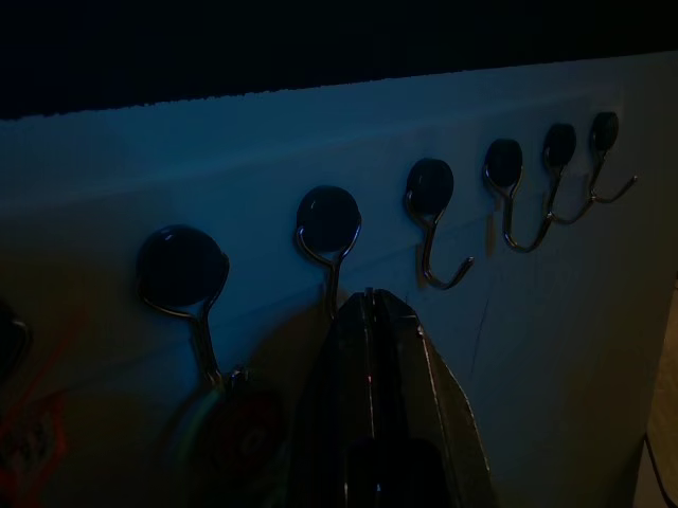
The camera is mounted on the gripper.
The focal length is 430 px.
[request] If you measured straight from the keys seen at x=228, y=424 to the point at x=281, y=88 with a ruler, what would you get?
[reply] 81 mm.
[request] Camera-to-keys seen at x=228, y=424 range?
[reply] 102 mm.
[request] If I'm looking through this camera, how far away is the hook seen at x=327, y=228?
[reply] 110 mm.
[request] What depth does the camera see the point at x=141, y=181 at?
[reply] 82 mm.
